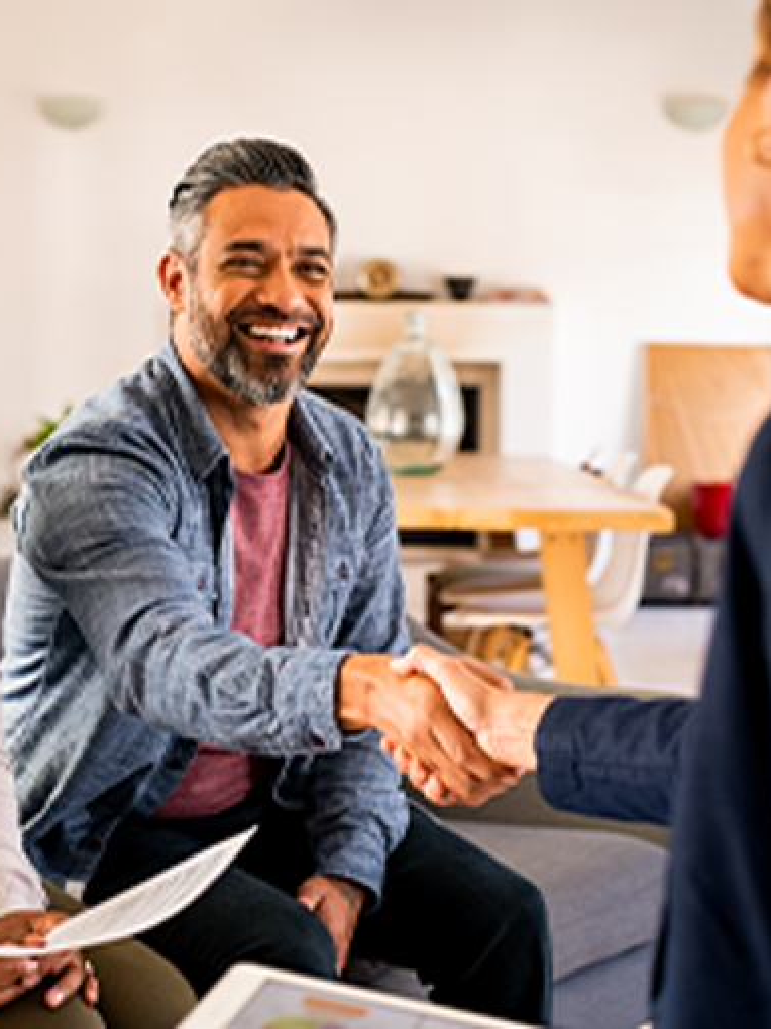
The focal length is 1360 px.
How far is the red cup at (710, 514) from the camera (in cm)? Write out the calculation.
Opposite edges: (713, 483), (712, 539)
True size ≈ 26.4 cm
Size in pixels = √((713 − 712)² + (539 − 483)²) = 56 px
Distance = focal length × true size / size in pixels = 1360 × 26.4 / 56 = 641.1 cm
